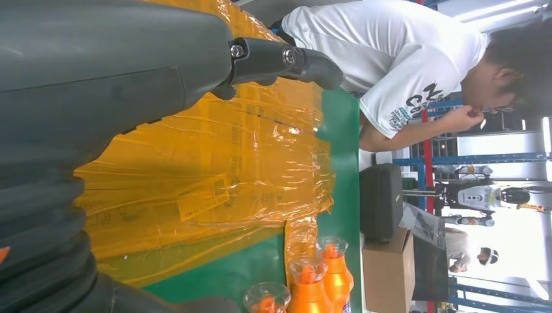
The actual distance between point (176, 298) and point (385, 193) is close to 72.5 cm.
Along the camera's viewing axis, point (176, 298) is 28.4 cm out.
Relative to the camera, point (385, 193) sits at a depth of 86.2 cm.
